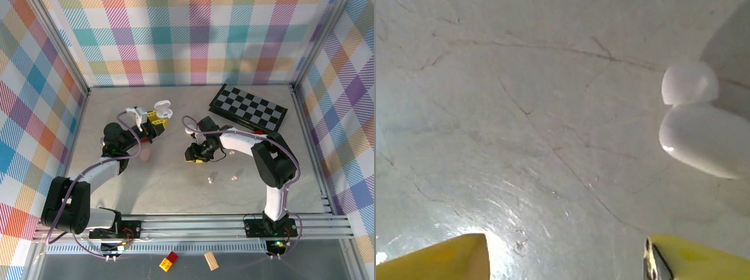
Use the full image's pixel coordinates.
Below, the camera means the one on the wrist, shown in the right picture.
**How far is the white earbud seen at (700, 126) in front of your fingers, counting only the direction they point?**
19 millimetres

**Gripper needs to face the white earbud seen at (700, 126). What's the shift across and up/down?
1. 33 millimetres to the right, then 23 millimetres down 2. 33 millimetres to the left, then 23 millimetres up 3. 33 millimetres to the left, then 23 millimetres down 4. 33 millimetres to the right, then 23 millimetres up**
4

